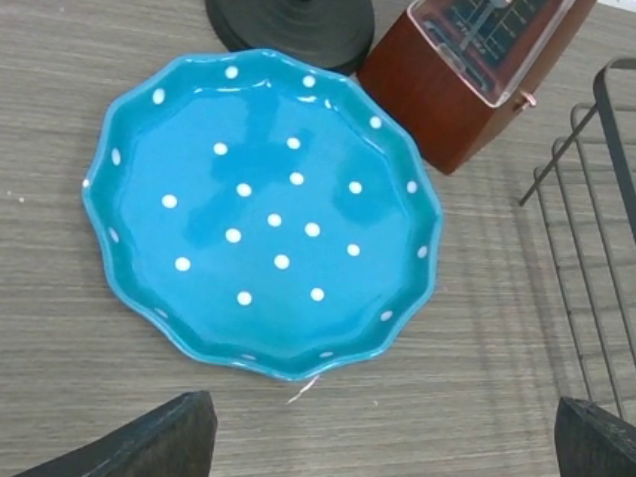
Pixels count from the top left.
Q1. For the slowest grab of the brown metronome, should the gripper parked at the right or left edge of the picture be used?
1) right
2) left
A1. 2)

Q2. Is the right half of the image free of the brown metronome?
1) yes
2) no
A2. 2)

